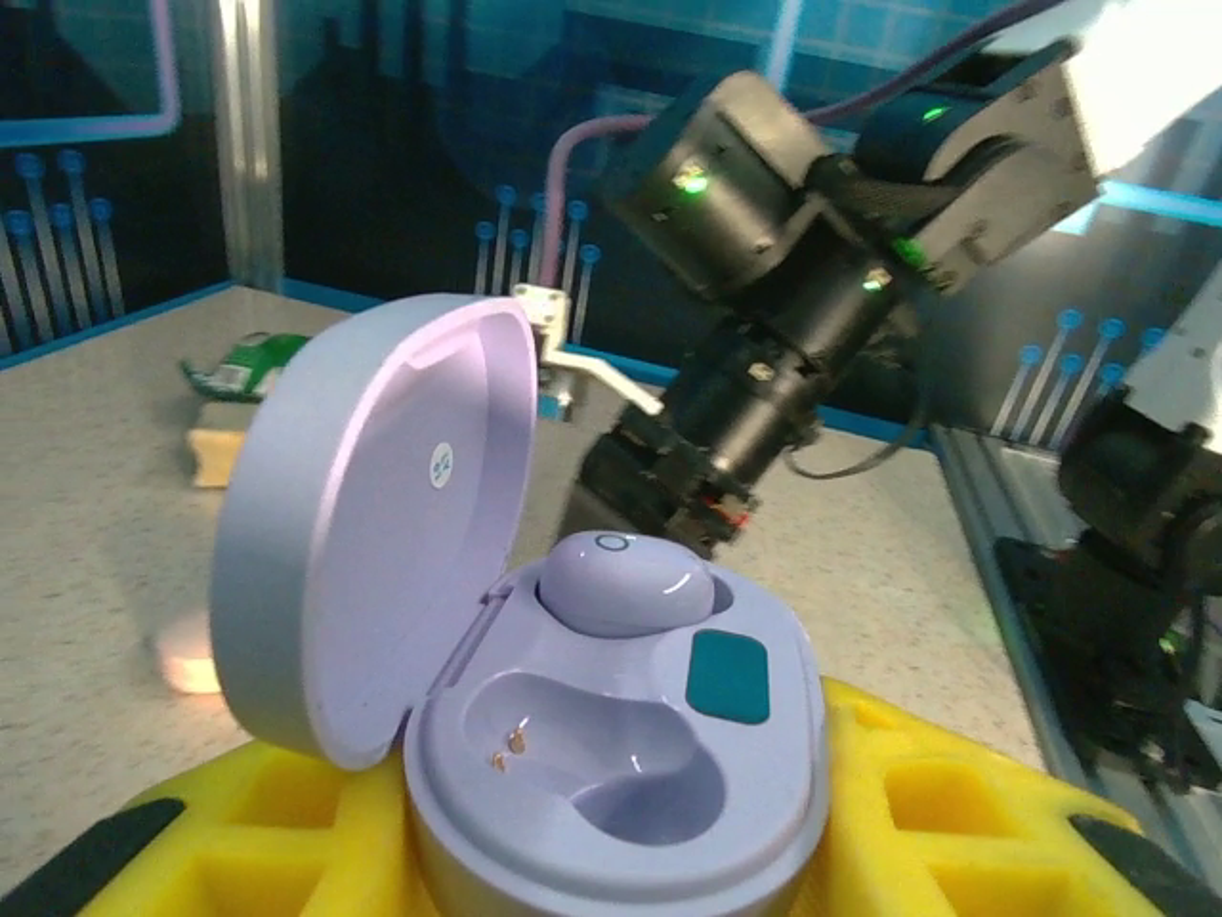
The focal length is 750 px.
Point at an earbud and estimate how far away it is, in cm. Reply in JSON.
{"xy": [608, 583], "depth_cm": 8.5}
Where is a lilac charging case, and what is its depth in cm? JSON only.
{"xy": [596, 774], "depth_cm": 7.0}
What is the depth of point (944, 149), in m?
0.263
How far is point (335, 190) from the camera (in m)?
0.768
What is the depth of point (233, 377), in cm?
48.5
